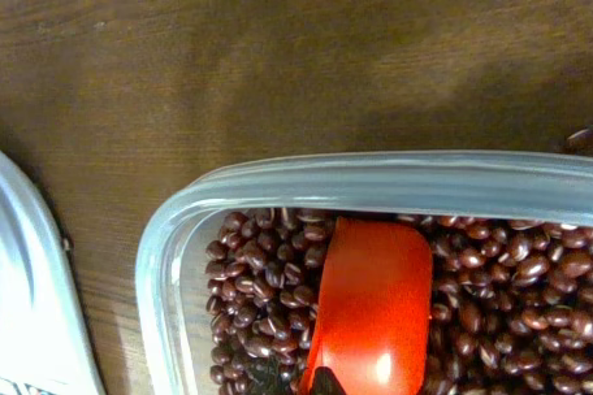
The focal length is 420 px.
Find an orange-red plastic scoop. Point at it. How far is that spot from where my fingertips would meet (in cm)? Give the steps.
Where the fingertips would meet: pixel (299, 388), depth ≈ 9.5 cm
Orange-red plastic scoop: pixel (375, 287), depth ≈ 10.8 cm
Forward = object depth - fingertip depth = 10.8 - 9.5 = 1.3 cm
Right of the fingertips ≈ 1.9 cm
Down from the fingertips ≈ -2.1 cm
Straight-line distance = sqrt(forward^2 + right^2 + down^2) = sqrt(1.3^2 + 1.9^2 + (-2.1)^2) = 3.1 cm
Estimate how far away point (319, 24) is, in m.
0.16
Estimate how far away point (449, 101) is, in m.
0.15
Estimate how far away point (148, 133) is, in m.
0.21
